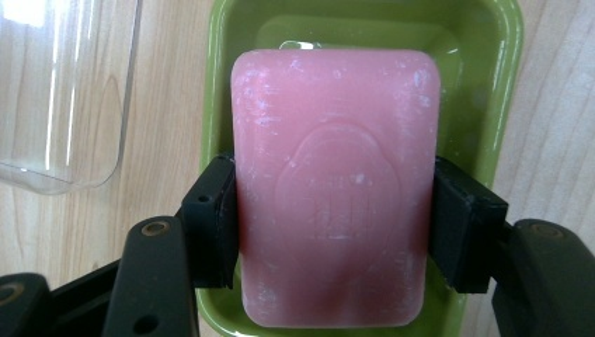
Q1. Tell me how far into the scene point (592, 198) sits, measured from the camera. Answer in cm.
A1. Point (592, 198) appears at a camera distance of 11.6 cm.

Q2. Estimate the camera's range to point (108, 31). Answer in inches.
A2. From the lens, point (108, 31) is about 5.6 in away.

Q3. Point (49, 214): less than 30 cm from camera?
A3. yes

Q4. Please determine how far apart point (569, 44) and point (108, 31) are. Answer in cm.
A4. The straight-line distance between point (569, 44) and point (108, 31) is 19.1 cm.

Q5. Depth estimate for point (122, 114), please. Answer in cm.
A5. Point (122, 114) has a depth from the camera of 14.8 cm.

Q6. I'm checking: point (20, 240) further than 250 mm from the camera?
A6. no

